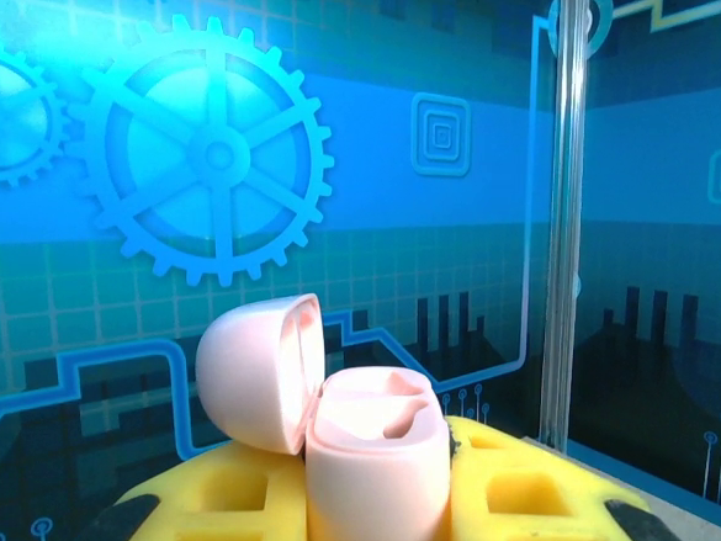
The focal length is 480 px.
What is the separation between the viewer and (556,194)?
0.844 meters

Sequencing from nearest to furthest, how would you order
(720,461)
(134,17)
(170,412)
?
(134,17)
(170,412)
(720,461)

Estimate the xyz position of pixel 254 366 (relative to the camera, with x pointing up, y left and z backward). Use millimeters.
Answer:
(-15, 16, -73)

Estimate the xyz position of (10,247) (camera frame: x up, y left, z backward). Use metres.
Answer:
(0.021, 0.320, -0.443)

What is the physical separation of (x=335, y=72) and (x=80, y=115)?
0.293 metres

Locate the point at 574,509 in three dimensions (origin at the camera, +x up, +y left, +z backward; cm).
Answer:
(-3.4, -3.1, -6.7)

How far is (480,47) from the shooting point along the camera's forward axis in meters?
0.726

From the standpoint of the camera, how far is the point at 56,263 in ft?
1.518

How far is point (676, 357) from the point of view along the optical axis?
28.61 inches

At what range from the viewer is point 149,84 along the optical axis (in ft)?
1.607

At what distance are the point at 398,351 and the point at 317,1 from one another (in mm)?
474

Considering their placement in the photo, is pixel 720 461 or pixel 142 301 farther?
pixel 720 461

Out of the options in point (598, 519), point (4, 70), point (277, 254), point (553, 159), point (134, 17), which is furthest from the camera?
point (553, 159)

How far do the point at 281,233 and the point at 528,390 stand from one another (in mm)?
569

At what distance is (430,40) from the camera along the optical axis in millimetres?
675

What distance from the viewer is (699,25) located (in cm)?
66.2

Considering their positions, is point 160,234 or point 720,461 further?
point 720,461

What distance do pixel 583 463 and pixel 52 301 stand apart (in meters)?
0.826

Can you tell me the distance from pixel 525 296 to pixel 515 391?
17.4 centimetres

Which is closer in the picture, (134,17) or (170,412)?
(134,17)

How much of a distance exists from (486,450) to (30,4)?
54.0 centimetres

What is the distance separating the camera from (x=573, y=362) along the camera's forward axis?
2.881ft

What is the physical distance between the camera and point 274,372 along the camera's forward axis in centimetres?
7.3
